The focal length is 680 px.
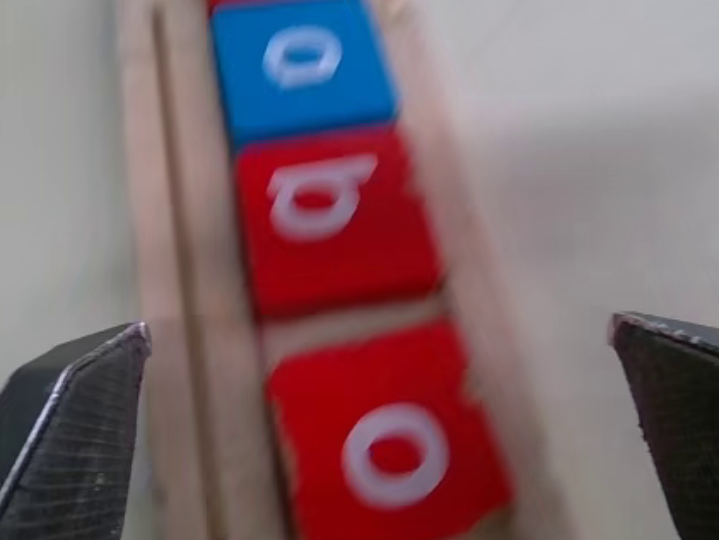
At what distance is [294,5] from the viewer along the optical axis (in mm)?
134

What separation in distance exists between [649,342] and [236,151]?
7.5cm

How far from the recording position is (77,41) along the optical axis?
0.449ft

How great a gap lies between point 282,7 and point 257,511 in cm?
9.4

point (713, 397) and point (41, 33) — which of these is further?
point (41, 33)

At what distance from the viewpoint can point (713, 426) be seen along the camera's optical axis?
7.9 cm

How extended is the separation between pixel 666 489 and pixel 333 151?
2.90 inches

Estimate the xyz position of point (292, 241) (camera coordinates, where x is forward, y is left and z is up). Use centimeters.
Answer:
(11.2, 1.1, 0.5)

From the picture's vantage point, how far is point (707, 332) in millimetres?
86

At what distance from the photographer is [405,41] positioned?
139 mm

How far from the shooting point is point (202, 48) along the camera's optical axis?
0.133m

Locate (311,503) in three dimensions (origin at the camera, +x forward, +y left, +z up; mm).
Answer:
(96, 7, -34)

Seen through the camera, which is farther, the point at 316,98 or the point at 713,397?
the point at 316,98

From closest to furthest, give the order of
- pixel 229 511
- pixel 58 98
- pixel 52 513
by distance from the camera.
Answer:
pixel 52 513, pixel 229 511, pixel 58 98

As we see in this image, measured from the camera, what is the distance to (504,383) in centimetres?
10.9

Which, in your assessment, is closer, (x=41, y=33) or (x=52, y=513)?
(x=52, y=513)

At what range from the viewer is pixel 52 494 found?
2.50 inches

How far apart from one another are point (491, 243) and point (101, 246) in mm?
71

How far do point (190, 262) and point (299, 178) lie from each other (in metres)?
0.024

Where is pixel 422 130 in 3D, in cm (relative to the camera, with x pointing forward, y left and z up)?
(13.0, -1.2, 2.6)

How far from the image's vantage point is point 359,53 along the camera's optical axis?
0.131 meters

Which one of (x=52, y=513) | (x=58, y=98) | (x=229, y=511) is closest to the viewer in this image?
(x=52, y=513)

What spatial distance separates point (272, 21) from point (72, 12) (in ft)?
0.147
